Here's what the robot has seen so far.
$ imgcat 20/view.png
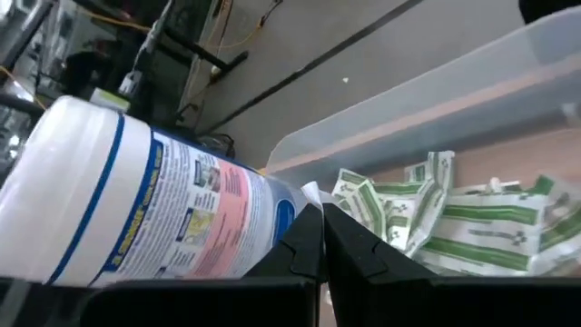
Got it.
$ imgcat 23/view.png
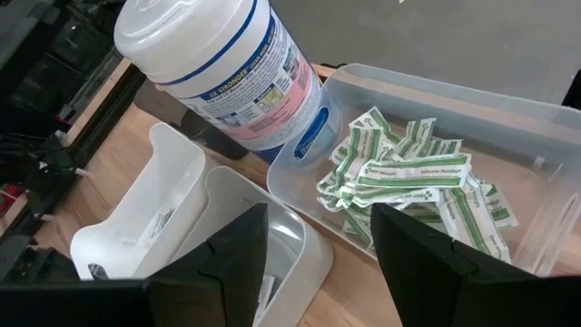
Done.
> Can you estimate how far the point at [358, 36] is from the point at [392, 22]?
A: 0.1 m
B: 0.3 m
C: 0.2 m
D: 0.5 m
C
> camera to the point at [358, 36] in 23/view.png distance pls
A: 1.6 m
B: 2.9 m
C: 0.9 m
A
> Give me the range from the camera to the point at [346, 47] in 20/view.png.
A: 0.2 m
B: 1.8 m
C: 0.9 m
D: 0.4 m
B
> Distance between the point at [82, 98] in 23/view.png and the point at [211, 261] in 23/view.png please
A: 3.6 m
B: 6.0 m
A
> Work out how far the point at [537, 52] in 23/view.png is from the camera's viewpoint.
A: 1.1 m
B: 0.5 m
A
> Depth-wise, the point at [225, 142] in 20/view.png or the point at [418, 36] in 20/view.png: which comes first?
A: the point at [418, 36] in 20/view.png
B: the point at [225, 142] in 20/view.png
A
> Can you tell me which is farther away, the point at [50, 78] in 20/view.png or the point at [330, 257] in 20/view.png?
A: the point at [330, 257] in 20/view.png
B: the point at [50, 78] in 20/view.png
B
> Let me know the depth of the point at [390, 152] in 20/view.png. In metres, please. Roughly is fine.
0.2 m
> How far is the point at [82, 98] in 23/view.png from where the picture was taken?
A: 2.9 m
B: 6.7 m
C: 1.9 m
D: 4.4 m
A
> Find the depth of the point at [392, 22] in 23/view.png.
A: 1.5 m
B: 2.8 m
A
